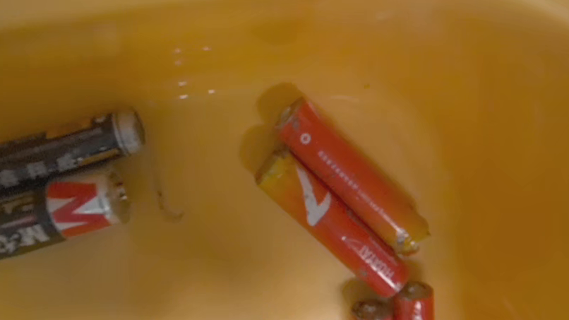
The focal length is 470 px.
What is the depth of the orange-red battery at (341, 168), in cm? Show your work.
Real size: about 4.3 cm
Edges: (284, 111), (418, 243)
Size in the image = sqrt((418 - 284)^2 + (243 - 111)^2) = 188 px
Distance = focal length * real size / size in the image = 470 * 4.3 / 188 = 10.8 cm
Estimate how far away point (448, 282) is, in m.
0.120
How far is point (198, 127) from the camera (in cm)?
10.6
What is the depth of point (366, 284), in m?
0.118
